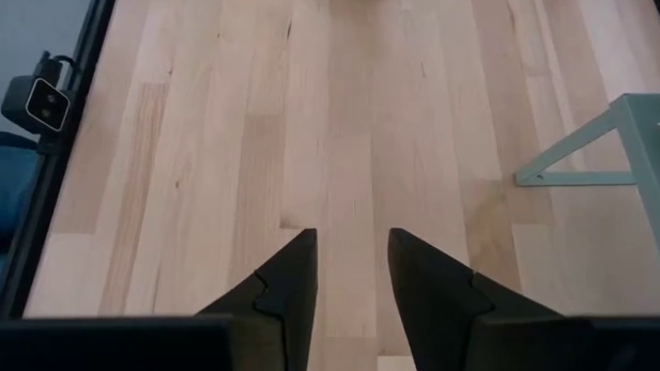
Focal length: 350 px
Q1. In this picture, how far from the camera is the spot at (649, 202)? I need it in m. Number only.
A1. 0.213

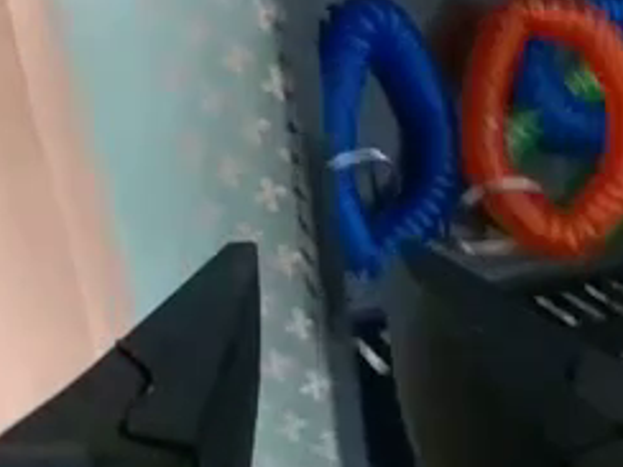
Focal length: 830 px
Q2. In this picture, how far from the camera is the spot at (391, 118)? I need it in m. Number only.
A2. 0.200

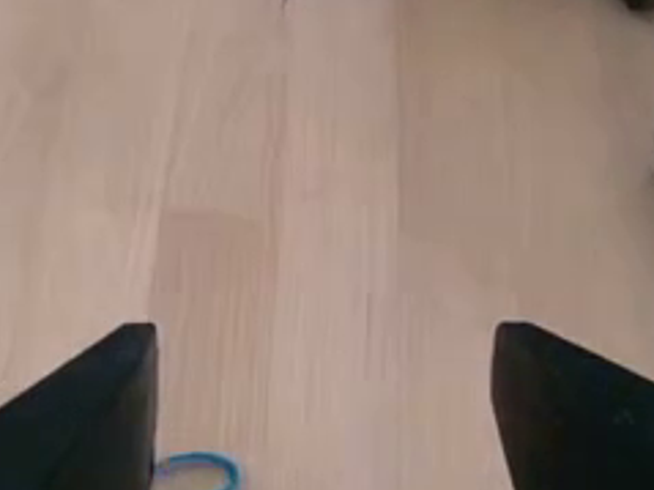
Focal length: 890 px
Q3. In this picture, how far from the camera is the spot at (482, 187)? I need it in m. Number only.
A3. 0.373

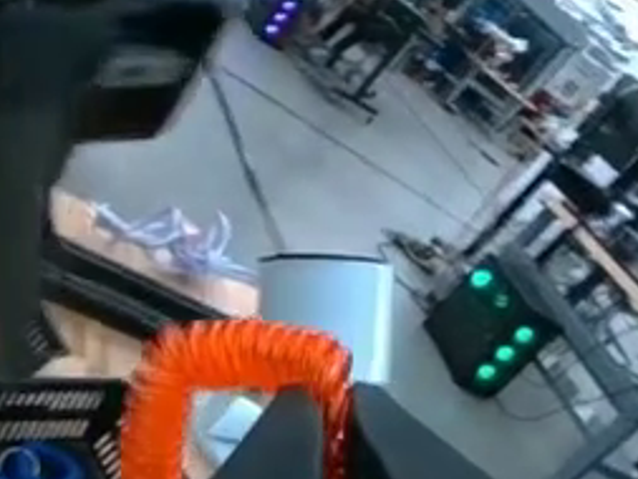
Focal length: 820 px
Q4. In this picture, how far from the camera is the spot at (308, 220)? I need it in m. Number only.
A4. 3.730

